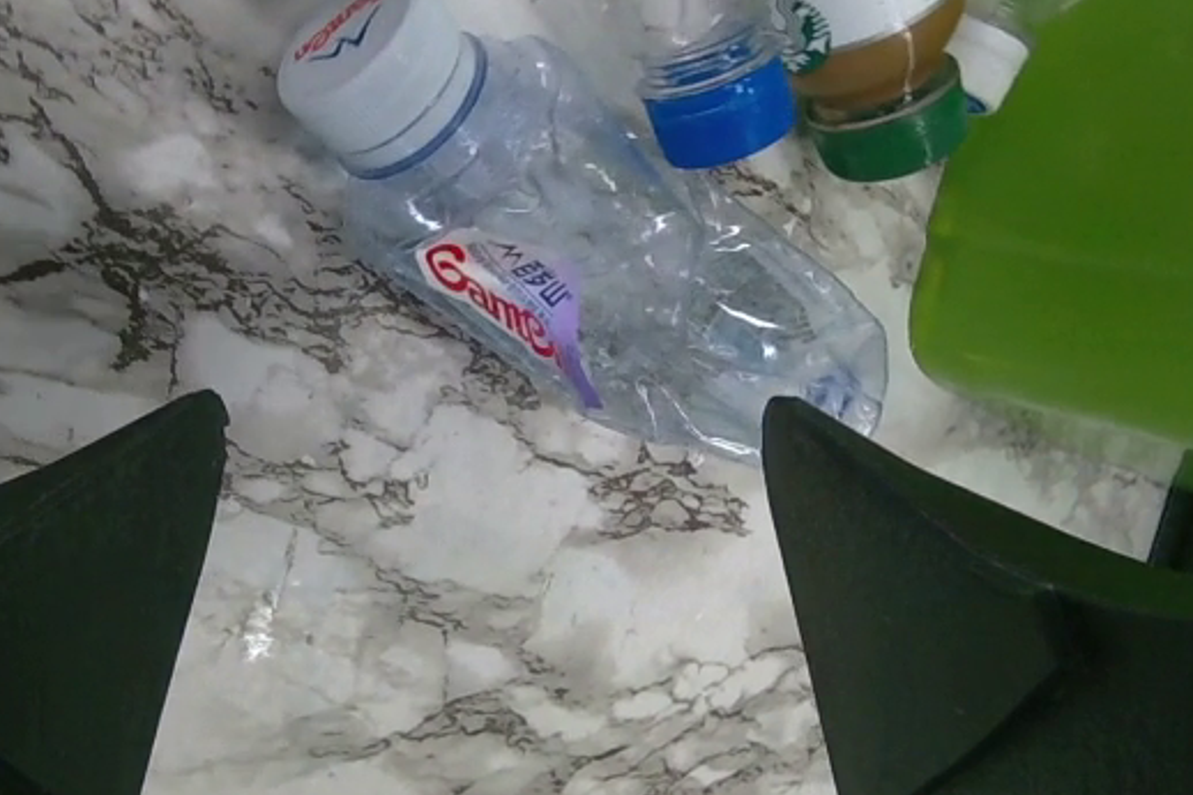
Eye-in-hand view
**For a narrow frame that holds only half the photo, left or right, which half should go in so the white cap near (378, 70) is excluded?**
right

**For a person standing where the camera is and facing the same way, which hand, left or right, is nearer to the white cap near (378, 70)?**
left

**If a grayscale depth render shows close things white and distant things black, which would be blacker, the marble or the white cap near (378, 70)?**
the marble

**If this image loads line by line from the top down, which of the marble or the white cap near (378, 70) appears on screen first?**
the white cap

